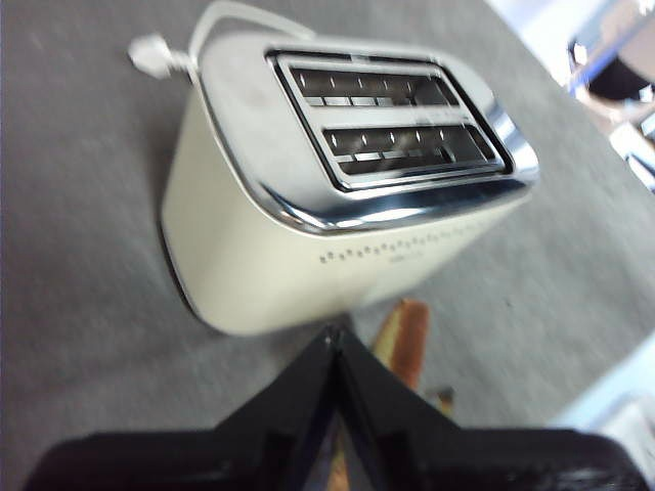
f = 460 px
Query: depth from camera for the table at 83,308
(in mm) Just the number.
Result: 340
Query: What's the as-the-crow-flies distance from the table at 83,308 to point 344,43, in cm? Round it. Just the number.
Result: 27
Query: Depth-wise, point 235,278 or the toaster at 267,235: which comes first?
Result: toaster at 267,235
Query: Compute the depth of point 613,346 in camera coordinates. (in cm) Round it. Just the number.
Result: 58
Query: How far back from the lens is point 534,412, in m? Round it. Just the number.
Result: 0.47
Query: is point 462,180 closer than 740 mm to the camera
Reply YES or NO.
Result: YES
